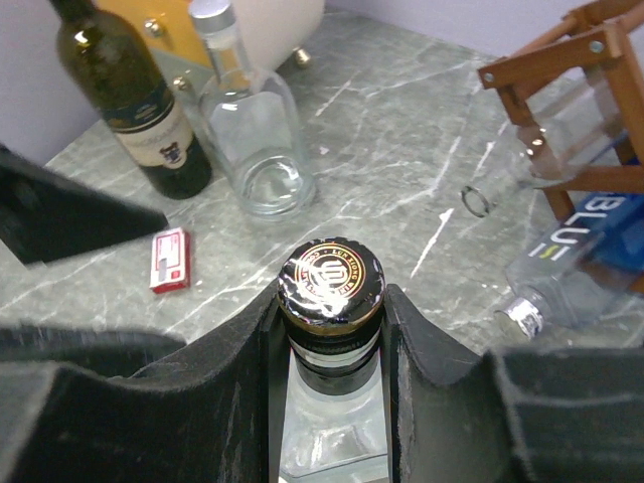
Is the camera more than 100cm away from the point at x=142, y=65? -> no
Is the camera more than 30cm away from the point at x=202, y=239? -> yes
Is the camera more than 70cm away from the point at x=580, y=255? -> no
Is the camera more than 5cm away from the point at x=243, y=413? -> yes
